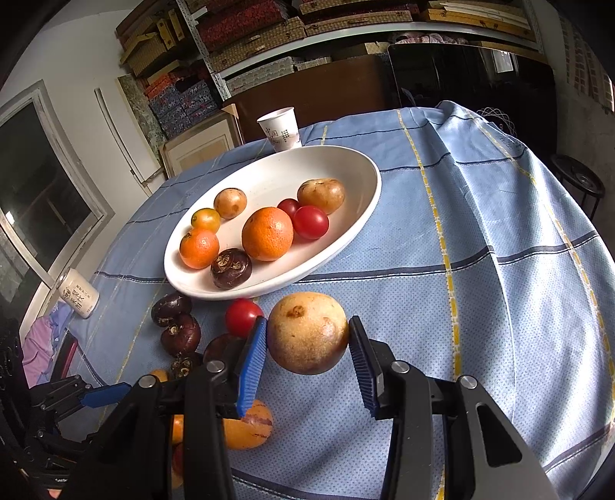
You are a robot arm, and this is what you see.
Relative to the paper cup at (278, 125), the red tomato at (293, 207) in camera depth is closer.
versus the tan fruit at (306, 325), the cherry tomato at (310, 223) in camera depth: farther
In this shot, the vertical image direction of the white plate at (274, 177) with respect to the tan fruit at (306, 325) is up.
the on-screen vertical direction for getting the paper cup to the tan fruit at (306, 325) is down
depth from camera, the tan fruit at (306, 325) vs the white plate at (274, 177): closer
